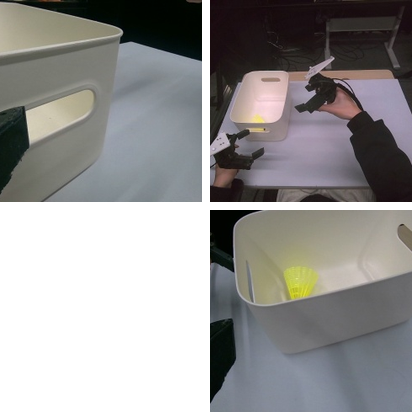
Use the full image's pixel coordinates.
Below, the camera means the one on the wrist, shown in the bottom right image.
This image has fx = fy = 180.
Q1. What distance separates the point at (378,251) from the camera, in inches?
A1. 14.1 in

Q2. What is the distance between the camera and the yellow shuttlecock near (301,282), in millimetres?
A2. 323 mm

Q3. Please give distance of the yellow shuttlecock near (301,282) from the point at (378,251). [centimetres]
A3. 16.7 cm

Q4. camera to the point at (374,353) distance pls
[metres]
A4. 0.292 m

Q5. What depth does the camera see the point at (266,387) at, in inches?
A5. 10.7 in

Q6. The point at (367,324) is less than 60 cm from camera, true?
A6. yes

